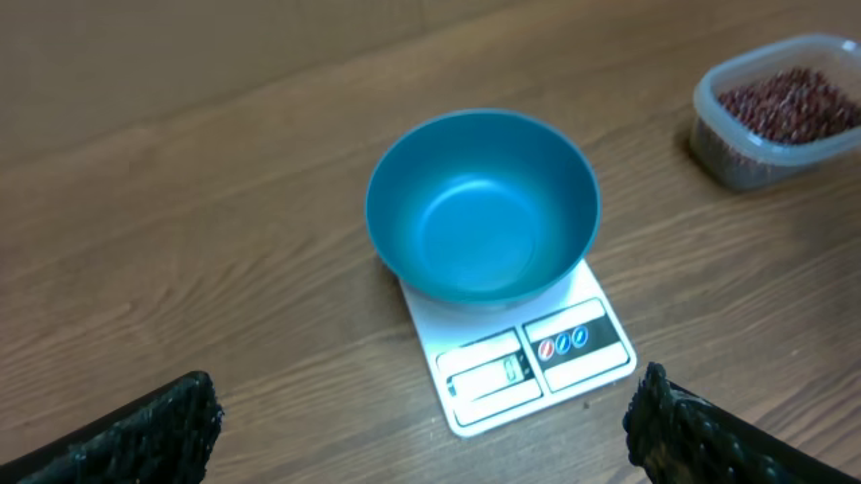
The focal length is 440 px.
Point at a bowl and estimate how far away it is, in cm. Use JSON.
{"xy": [482, 202], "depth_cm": 38.9}
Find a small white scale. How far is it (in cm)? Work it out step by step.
Position in the image: (521, 355)
Endpoints: (428, 363), (607, 300)
Apparent size = sqrt((607 - 428)**2 + (363 - 300)**2) = 190 px
Real size ~ 15.3 cm
Depth = focal length * real size / apparent size = 440 * 15.3 / 190 = 35.4 cm
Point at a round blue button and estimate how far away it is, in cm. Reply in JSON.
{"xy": [581, 334], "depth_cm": 34.5}
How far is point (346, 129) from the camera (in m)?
0.505
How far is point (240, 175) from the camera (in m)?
0.485
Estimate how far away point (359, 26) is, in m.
0.548
